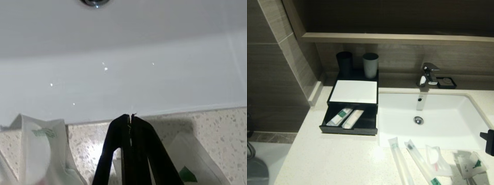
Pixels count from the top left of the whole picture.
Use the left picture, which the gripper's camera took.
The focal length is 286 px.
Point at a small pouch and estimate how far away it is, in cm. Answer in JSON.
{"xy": [43, 169], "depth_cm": 26.1}
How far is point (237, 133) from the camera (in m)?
0.270
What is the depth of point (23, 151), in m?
0.274
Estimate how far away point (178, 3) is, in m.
0.428
